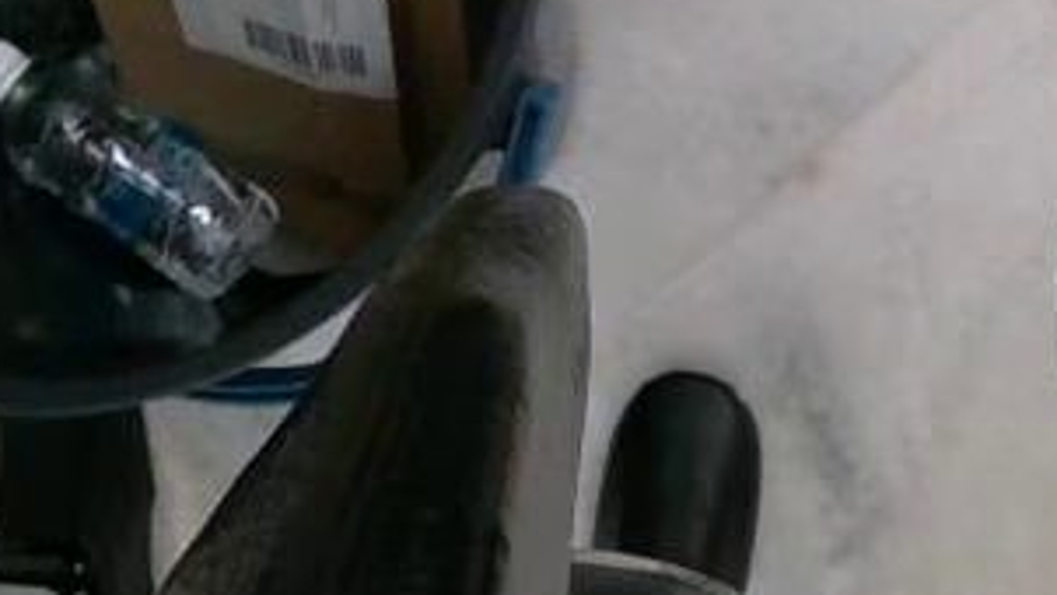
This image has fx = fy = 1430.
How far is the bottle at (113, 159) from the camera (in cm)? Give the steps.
True size ~ 4.6 cm
Edges: (75, 210), (148, 115)
Size in the image = sqrt((148 - 75)**2 + (210 - 115)**2) = 120 px
Depth = focal length * true size / size in the image = 1430 * 4.6 / 120 = 54.8 cm
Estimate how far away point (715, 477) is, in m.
0.61
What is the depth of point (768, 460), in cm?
65.7
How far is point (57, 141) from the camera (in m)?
0.54
